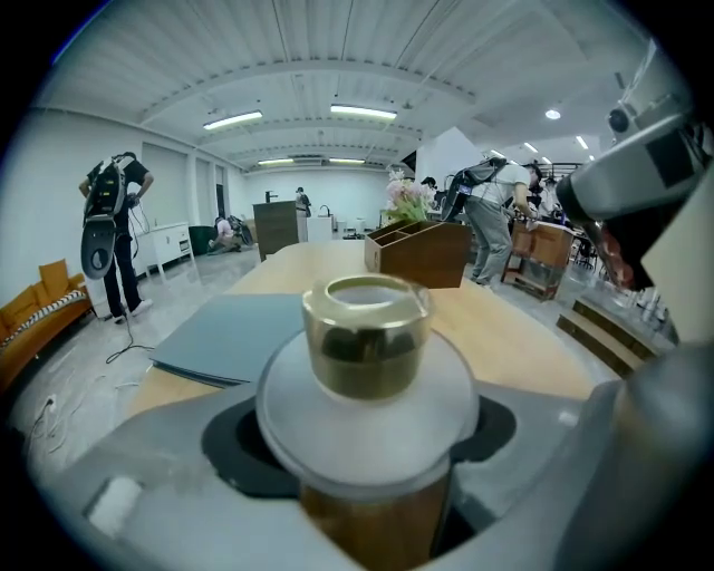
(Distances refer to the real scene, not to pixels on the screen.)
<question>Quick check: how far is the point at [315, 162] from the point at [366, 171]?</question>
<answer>167.5 centimeters</answer>
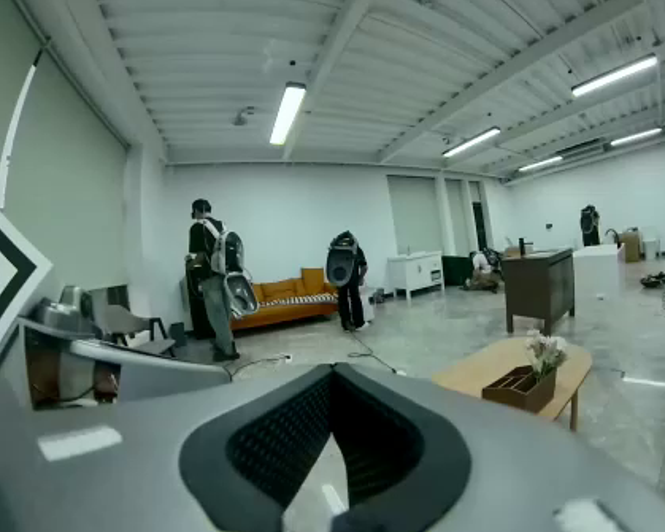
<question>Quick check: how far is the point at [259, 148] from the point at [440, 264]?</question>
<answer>393.7 centimeters</answer>
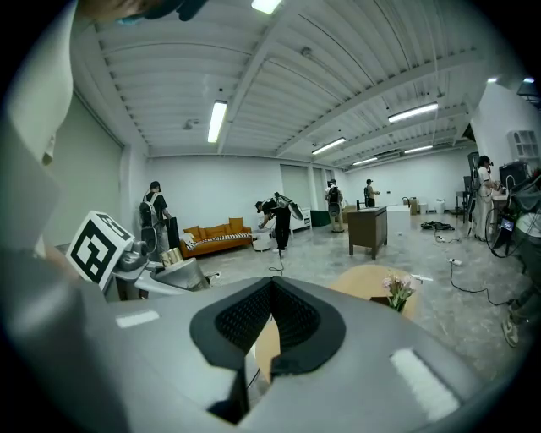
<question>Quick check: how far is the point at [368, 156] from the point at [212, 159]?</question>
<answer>572.9 centimeters</answer>
